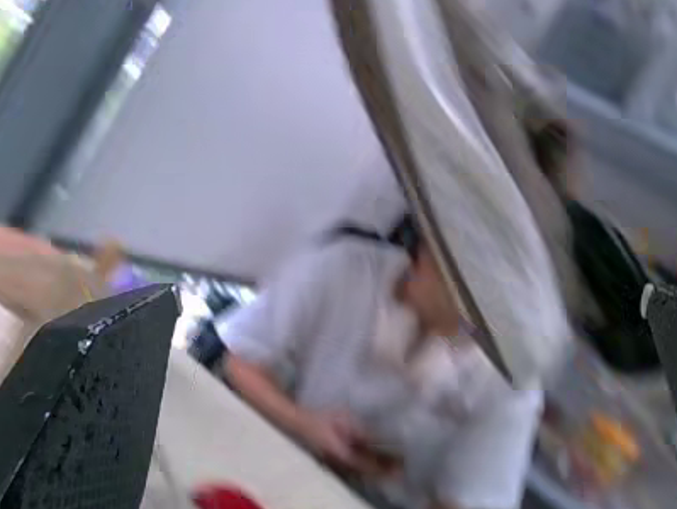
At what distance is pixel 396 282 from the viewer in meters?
1.053

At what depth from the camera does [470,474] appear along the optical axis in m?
1.069

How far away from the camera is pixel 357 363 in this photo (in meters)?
1.082

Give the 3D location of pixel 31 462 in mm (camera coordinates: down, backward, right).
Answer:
(19, -61, -28)

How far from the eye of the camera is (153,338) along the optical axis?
3.72 inches

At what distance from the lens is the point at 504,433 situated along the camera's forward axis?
1077 mm

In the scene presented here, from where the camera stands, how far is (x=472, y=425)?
1091 millimetres

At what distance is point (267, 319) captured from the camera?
3.740 feet

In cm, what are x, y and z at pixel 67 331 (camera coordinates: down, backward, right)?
(0.9, -7.6, -3.1)

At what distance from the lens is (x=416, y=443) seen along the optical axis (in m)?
1.092

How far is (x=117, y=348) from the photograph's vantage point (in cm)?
8.1

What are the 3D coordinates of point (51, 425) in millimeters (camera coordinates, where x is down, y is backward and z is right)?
(16, -64, -27)
